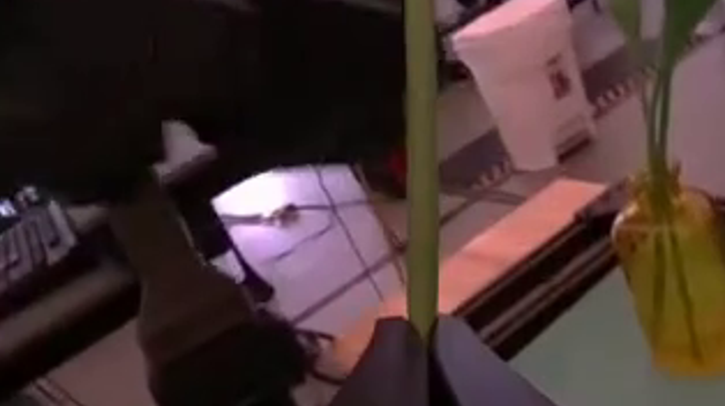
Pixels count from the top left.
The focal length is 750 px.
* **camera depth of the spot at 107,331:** 90.6 centimeters
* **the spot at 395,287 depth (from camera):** 263.5 centimeters
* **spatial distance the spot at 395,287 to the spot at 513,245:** 197.6 centimeters
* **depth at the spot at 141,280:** 45.5 centimeters
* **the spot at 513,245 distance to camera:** 67.6 centimeters
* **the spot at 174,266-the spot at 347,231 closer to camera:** the spot at 174,266
